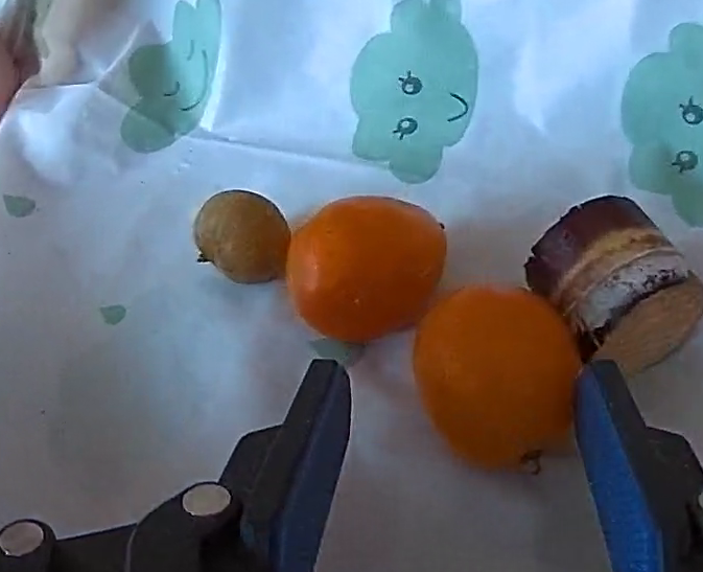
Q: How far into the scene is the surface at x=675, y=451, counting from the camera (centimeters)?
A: roughly 8.3 cm
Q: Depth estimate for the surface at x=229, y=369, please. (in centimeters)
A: roughly 16.6 cm
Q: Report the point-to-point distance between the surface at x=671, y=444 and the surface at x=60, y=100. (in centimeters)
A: roughly 24.1 cm
